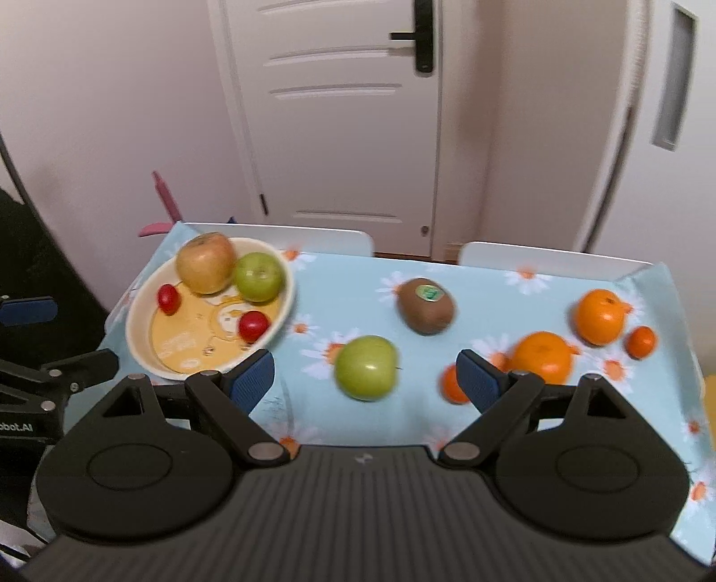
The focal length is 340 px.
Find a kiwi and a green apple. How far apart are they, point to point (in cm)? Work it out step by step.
Kiwi: pixel (426, 305), depth ≈ 30.5 cm
Green apple: pixel (366, 364), depth ≈ 25.1 cm
Difference across the image ≈ 6.9 cm
Depth difference = 30.5 − 25.1 = 5.4 cm
Straight-line distance = √(difference across the image² + depth difference²) = √(6.9² + 5.4²) = 8.8 cm
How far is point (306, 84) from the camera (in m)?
1.063
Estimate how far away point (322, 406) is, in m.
0.274
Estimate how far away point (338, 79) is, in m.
1.031
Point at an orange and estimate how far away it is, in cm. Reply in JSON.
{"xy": [540, 352], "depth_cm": 24.6}
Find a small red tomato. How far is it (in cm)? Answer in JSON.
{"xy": [168, 296], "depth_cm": 33.8}
